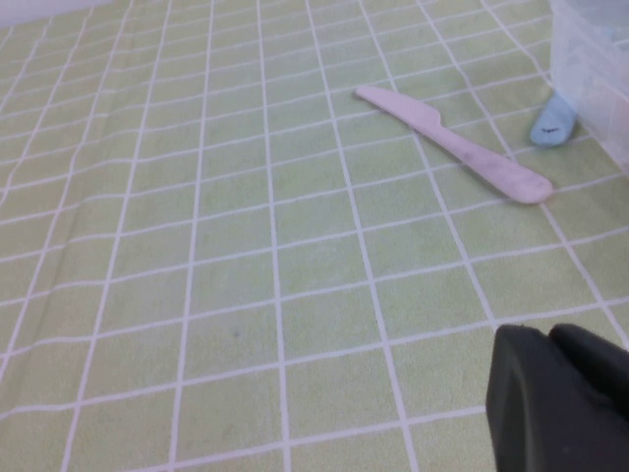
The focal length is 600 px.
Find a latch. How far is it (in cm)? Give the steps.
Pixel: (552, 122)
Edges: (539, 113), (572, 133)
Size in the image = sqrt((572 - 539)^2 + (133 - 113)^2) = 39 px
Real size ≈ 2.6 cm
Distance = focal length * real size / size in the image = 600 * 2.6 / 39 = 40.0 cm
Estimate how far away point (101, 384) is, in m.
0.309
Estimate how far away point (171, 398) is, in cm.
29.4
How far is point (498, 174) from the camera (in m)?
0.359
